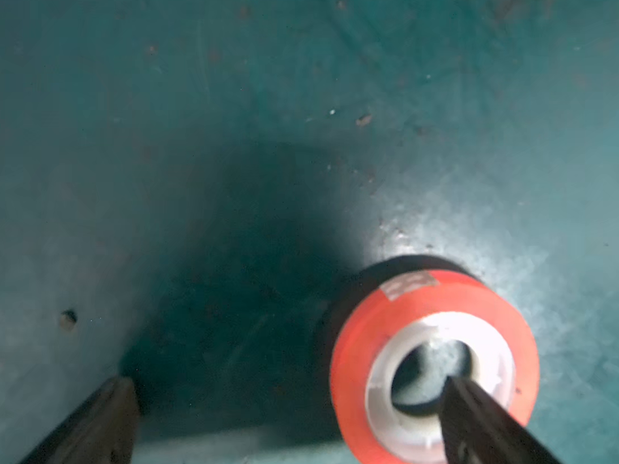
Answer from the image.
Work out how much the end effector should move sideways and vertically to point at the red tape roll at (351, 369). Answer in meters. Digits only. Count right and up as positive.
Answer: (0.015, 0.011)
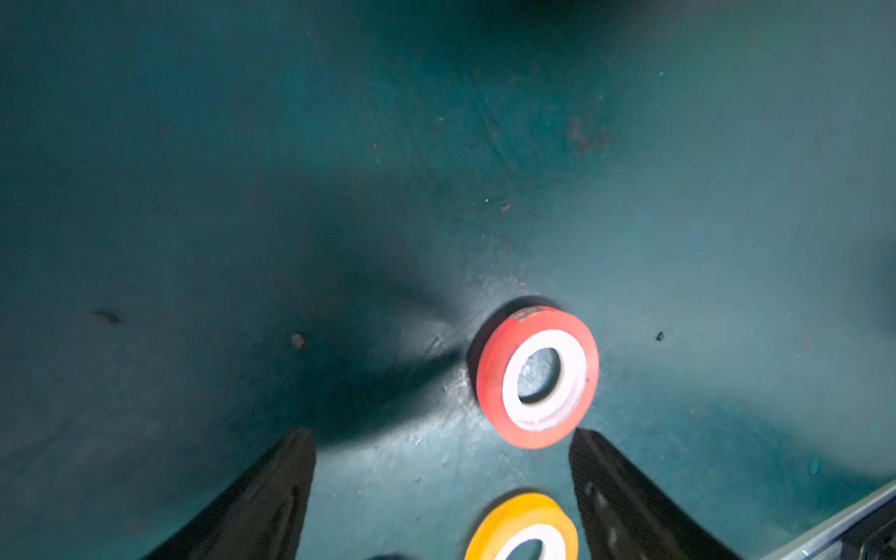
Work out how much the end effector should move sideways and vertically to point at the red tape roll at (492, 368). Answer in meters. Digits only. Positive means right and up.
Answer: (0.018, 0.006)
